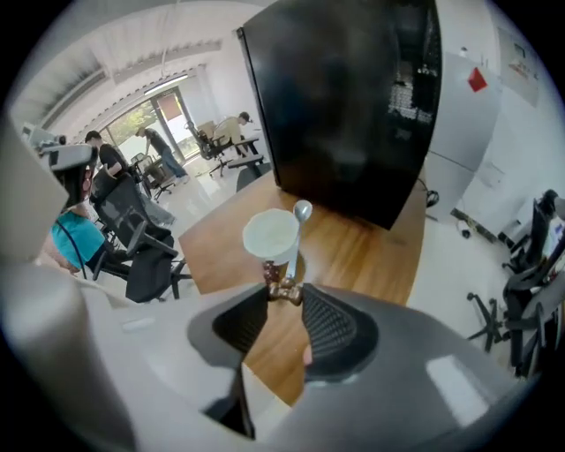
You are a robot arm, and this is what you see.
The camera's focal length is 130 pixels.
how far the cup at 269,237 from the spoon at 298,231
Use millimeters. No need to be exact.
Around 58 millimetres.

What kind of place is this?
It is an indoor office or workspace with desks and rolling chairs.

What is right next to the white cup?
A spoon

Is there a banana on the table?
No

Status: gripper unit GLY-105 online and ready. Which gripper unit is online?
GLY-105

